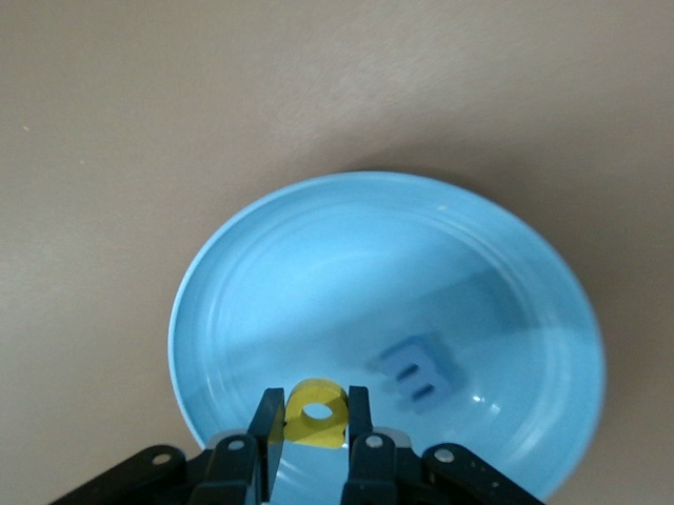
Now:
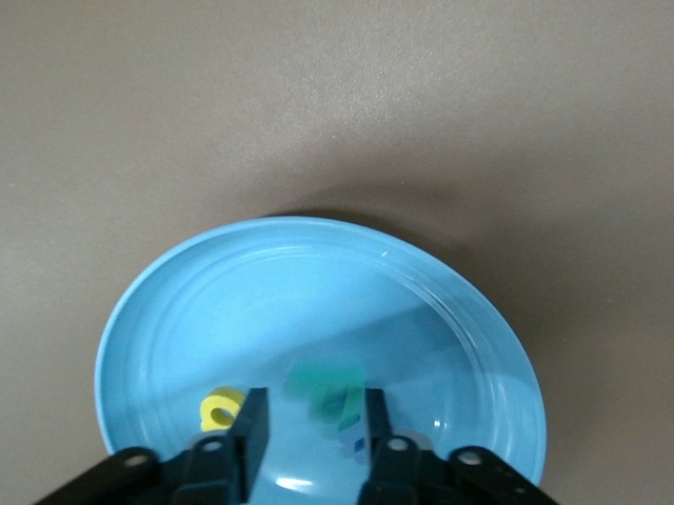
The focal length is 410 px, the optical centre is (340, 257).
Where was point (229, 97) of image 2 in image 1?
[288, 65]
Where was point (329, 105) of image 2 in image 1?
[385, 69]
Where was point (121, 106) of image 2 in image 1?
[185, 80]
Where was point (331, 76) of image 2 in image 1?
[386, 40]
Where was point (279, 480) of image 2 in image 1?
hidden
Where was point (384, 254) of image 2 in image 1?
[447, 208]
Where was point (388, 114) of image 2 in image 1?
[441, 74]
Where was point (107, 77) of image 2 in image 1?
[172, 52]
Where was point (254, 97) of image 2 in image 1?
[313, 64]
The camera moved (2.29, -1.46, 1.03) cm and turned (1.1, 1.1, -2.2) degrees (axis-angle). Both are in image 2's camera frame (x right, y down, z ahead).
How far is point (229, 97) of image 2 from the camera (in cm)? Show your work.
Same point in image 1: (288, 65)
Lens distortion: small
Corrected for the turn = (288, 65) rotated by (-1.1, -1.1, 2.2) degrees = (288, 72)
Disparity in x = 288 - 229 = 59 px
Pixels from centre = 288 - 340 = -52 px
Depth = (focal length · move right - pixels from centre · move ahead) / disparity = (410 · 2.29 - (-52) · 1.03) / 59 = (938.9 - (-53.56)) / 59 = 992.46 / 59 = 16.8 cm
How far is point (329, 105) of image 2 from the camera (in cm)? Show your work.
Same point in image 1: (385, 69)
Lens distortion: small
Corrected for the turn = (385, 69) rotated by (-1.1, -1.1, 2.2) degrees = (384, 81)
Disparity in x = 384 - 329 = 55 px
Pixels from centre = 384 - 340 = 44 px
Depth = (focal length · move right - pixels from centre · move ahead) / disparity = (410 · 2.29 - 44 · 1.03) / 55 = (938.9 - 45.32) / 55 = 893.58 / 55 = 16.2 cm
